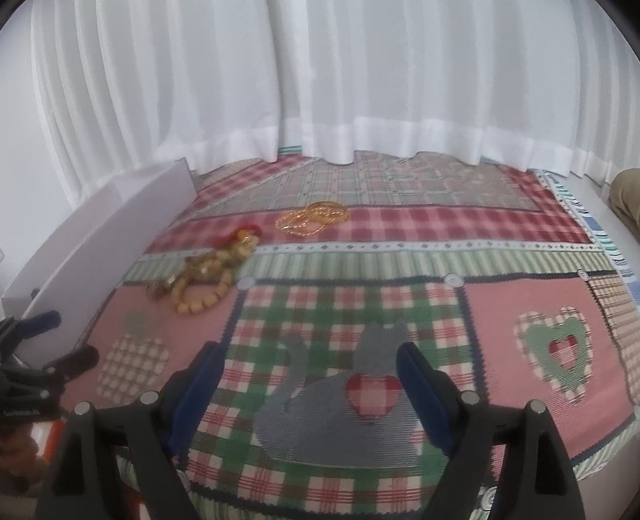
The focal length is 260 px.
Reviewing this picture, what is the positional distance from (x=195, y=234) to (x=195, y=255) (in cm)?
6.3

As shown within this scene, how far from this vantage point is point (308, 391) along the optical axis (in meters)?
0.200

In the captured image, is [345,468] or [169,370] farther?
[169,370]

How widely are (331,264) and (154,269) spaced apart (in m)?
0.280

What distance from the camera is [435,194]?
420mm

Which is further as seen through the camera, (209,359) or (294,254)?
(294,254)

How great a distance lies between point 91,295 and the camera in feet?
0.936

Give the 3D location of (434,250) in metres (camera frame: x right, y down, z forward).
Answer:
(0.148, -0.013, 0.315)

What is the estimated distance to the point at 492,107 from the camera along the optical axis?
17.15 inches

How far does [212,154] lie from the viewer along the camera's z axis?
0.622 metres

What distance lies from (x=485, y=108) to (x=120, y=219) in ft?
2.452

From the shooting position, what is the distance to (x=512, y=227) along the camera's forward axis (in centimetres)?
33.3

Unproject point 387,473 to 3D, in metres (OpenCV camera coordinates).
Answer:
(0.052, 0.155, 0.138)

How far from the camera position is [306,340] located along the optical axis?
240mm

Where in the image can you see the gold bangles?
(313, 217)

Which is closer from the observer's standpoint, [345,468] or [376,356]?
[345,468]

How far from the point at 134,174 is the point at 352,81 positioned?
0.549 meters

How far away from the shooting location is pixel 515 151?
1.537 feet
